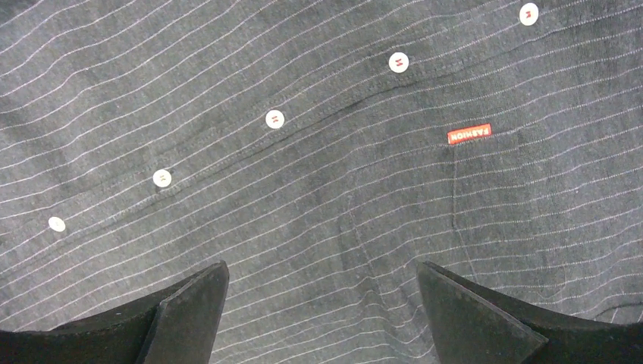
does the buttons seen at (x=275, y=120) fall within 180 mm of gripper tips
Yes or no?
Yes

